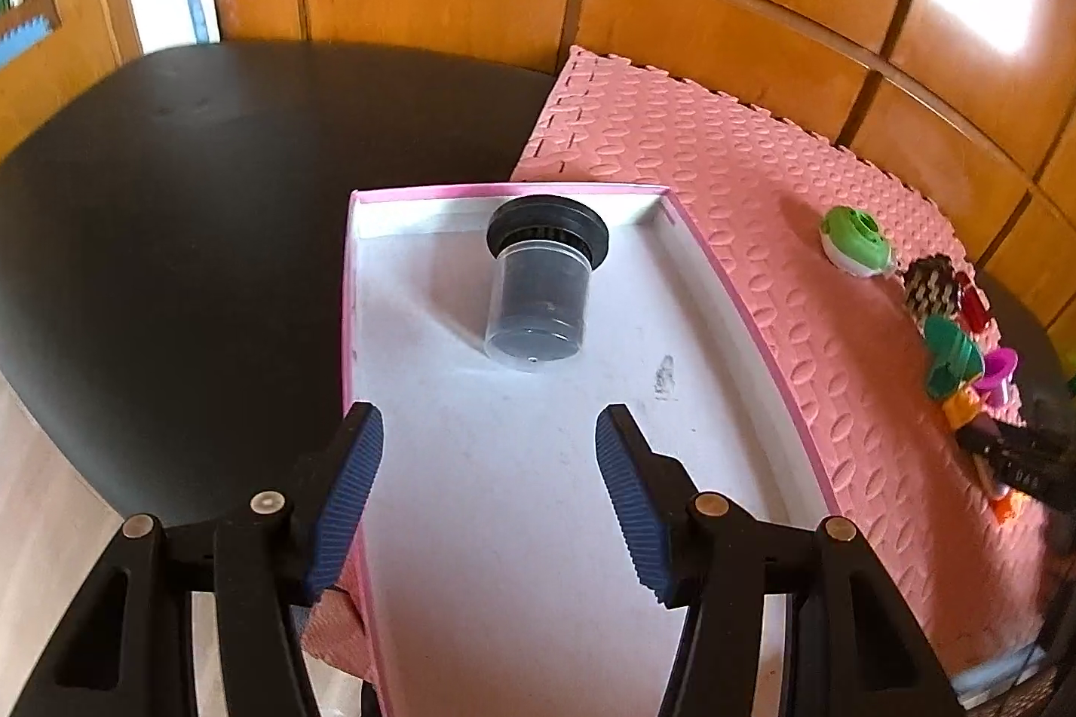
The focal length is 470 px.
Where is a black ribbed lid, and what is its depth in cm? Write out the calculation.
Position in the image: (547, 217)
Opposite edges: (490, 221), (608, 236)
Span in the image = √((608 - 490)² + (236 - 221)²) = 119 px
Actual span ≈ 5.5 cm
Depth = focal length × actual span / span in the image = 470 × 5.5 / 119 = 21.7 cm
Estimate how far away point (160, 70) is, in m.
0.529
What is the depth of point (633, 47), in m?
0.479
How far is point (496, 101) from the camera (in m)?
0.446
